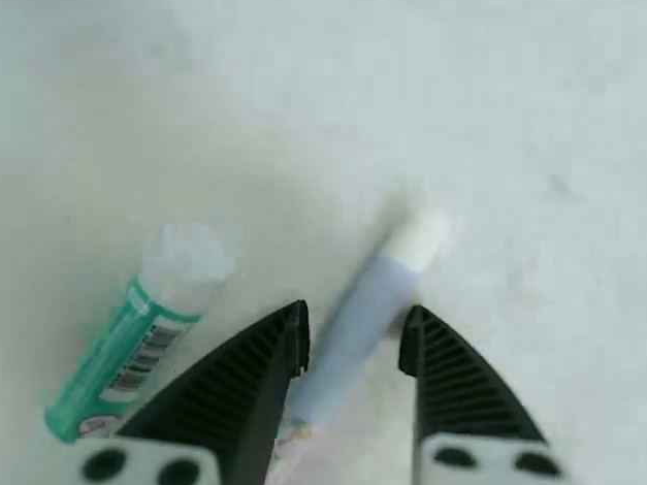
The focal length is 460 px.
- Give me the range from the camera to the surface at (255, 203).
- 124 millimetres
- camera to the pale blue-grey pen @ (365, 313) distance pls
- 126 millimetres
- I need to know: is the green-labelled tube @ (128, 344) over 180 millimetres from the camera? Reply YES or NO.
- NO
- Find the depth of the surface at (348, 405).
- 138 millimetres
